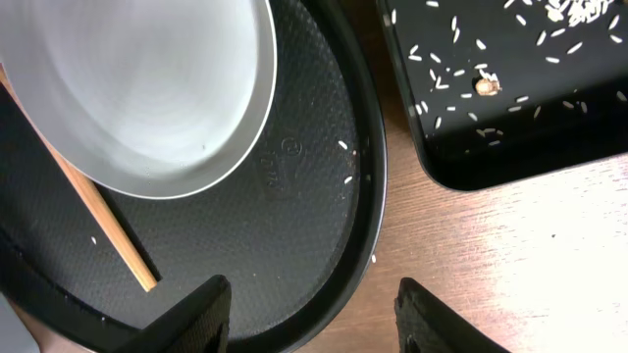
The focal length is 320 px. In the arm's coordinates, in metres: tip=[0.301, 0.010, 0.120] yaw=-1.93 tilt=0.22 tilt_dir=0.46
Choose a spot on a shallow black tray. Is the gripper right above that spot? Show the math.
Shallow black tray: pixel (510, 137)
Where the gripper would land: (342, 176)
Offset right in the image ≈ 0.099 m
Offset up in the image ≈ 0.029 m
Image right, in the arm's axes = (cos(yaw), sin(yaw)) = (cos(-1.93), sin(-1.93)) = (-0.352, -0.936)
Image up, in the arm's axes = (-sin(yaw), cos(yaw)) = (0.936, -0.352)
Move = offset right * image right + offset up * image up = 0.099 * (-0.352, -0.936) + 0.029 * (0.936, -0.352) = (-0.008, -0.103) m
New position = tip + move = (0.301, 0.010) + (-0.008, -0.103) = (0.293, -0.093) m
Distance to move = sqrt((-0.008)^2 + (-0.103)^2) = 0.103 m
Lined up (within 0.02 m)? 0.103 >= 0.02, so no
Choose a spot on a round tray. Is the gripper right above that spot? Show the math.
Round tray: pixel (293, 196)
Where the gripper would land: (342, 176)
Offset right in the image ≈ -0.035 m
Offset up in the image ≈ -0.016 m
Image right, in the arm's axes = (cos(yaw), sin(yaw)) = (cos(-1.93), sin(-1.93)) = (-0.352, -0.936)
Image up, in the arm's axes = (-sin(yaw), cos(yaw)) = (0.936, -0.352)
Move = offset right * image right + offset up * image up = -0.035 * (-0.352, -0.936) + (-0.016) * (0.936, -0.352) = (-0.003, 0.038) m
New position = tip + move = (0.301, 0.010) + (-0.003, 0.038) = (0.298, 0.048) m
Distance to move = sqrt((-0.003)^2 + 0.038^2) = 0.038 m
Lined up (within 0.02 m)? 0.038 >= 0.02, so no
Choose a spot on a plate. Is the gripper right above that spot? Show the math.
Plate: pixel (147, 88)
Where the gripper would land: (342, 176)
Offset right in the image ≈ -0.136 m
Offset up in the image ≈ 0.057 m
Image right, in the arm's axes = (cos(yaw), sin(yaw)) = (cos(-1.93), sin(-1.93)) = (-0.352, -0.936)
Image up, in the arm's axes = (-sin(yaw), cos(yaw)) = (0.936, -0.352)
Move = offset right * image right + offset up * image up = -0.136 * (-0.352, -0.936) + 0.057 * (0.936, -0.352) = (0.101, 0.107) m
New position = tip + move = (0.301, 0.010) + (0.101, 0.107) = (0.402, 0.117) m
Distance to move = sqrt(0.101^2 + 0.107^2) = 0.147 m
Lined up (within 0.02 m)? 0.147 >= 0.02, so no
